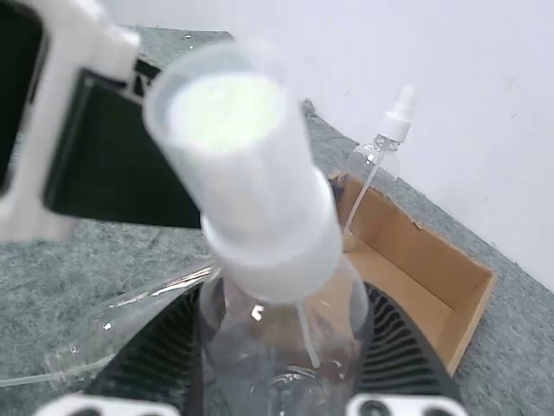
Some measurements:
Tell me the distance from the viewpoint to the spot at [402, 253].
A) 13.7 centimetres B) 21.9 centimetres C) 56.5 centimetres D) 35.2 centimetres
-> D
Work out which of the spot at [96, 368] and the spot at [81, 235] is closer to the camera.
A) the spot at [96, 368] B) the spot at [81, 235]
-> A
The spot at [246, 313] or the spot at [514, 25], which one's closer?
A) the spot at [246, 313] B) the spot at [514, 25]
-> A
